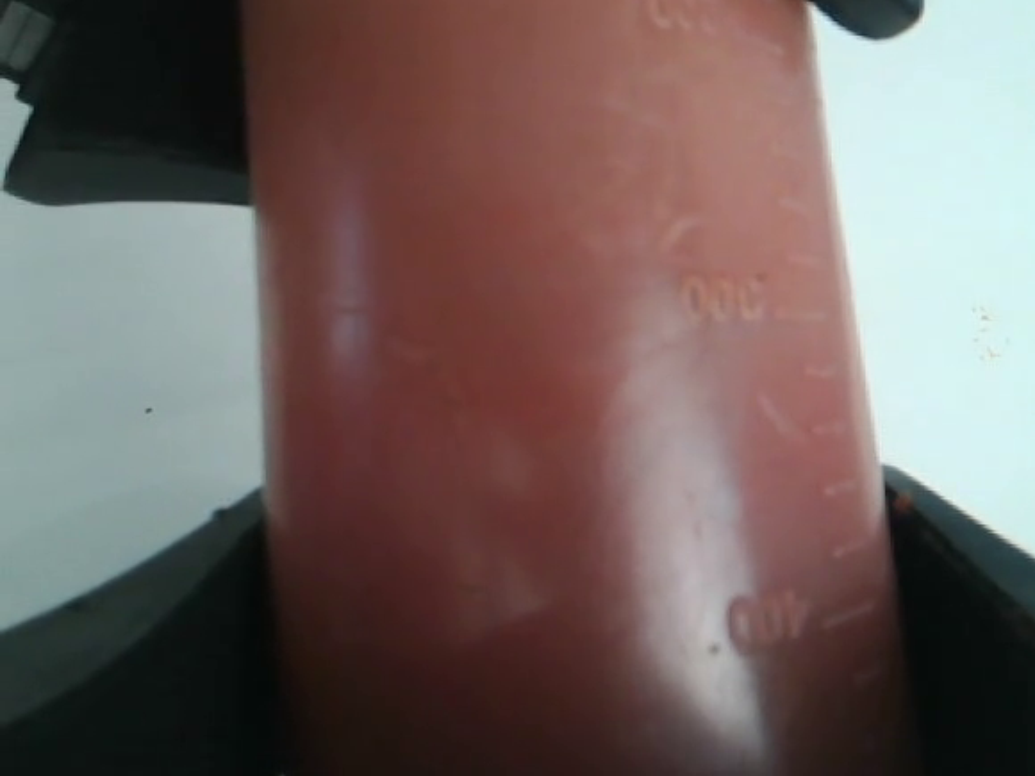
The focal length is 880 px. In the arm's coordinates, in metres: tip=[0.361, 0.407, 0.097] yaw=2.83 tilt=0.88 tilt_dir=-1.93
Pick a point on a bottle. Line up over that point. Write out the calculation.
Bottle: at (555, 389)
Going straight down, the gripper lands at: (580, 562)
Gap right in the image ≈ -0.007 m
Gap up in the image ≈ 0.000 m
Image right, in the arm's axes = (cos(yaw), sin(yaw)) = (cos(2.83), sin(2.83)) = (-0.952, 0.307)
Image up, in the arm's axes = (-sin(yaw), cos(yaw)) = (-0.307, -0.952)
Move = gap right × image right + gap up × image up = -0.007 × (-0.952, 0.307) + 0.000 × (-0.307, -0.952) = (0.007, -0.002) m
Target = tip + move = (0.361, 0.407) + (0.007, -0.002) = (0.368, 0.405) m
Length of the move = √(0.007² + (-0.002)²) = 0.007 m
Lined up to begin with (within 0.02 m)? 0.007 < 0.02, so yes
